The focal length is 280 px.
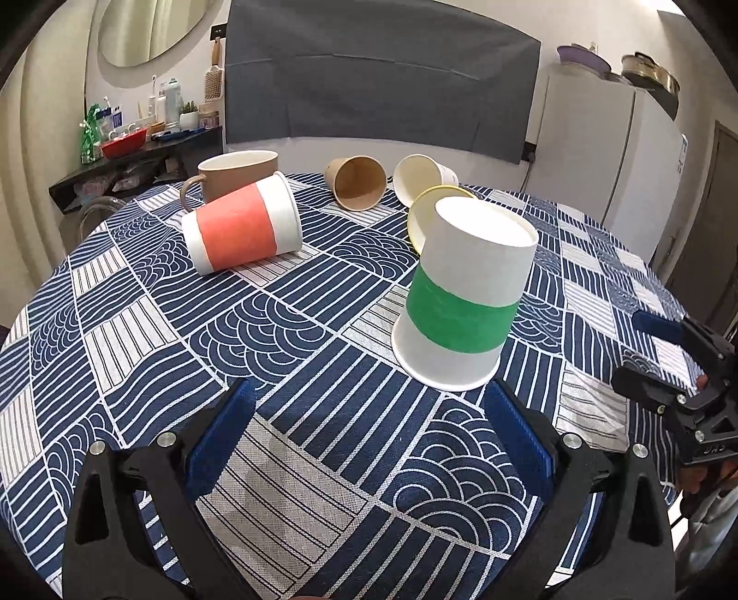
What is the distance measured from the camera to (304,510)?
0.097 meters

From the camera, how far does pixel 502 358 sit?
0.582 ft

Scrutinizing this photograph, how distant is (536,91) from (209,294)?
4.354 feet

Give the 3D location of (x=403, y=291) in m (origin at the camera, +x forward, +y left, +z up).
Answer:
(0.224, -0.028, 0.007)

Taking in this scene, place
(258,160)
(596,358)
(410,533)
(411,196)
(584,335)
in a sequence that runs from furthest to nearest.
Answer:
1. (411,196)
2. (258,160)
3. (584,335)
4. (596,358)
5. (410,533)

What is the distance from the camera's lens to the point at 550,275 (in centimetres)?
27.6

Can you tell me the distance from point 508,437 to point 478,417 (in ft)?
0.197

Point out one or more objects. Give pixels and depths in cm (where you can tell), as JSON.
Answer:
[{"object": "green band", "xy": [461, 321]}, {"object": "brown mug", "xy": [235, 173], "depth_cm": 25.2}]

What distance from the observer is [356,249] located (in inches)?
10.53

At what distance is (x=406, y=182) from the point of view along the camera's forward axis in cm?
36.3

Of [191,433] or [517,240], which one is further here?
[517,240]

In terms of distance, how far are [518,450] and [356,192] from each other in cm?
35.0

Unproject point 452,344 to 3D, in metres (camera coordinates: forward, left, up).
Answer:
(0.138, -0.042, -0.022)

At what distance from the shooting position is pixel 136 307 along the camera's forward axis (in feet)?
0.569

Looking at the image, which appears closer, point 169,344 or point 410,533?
point 410,533

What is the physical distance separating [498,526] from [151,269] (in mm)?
323

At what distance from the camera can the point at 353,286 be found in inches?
8.78

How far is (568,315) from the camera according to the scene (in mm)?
223
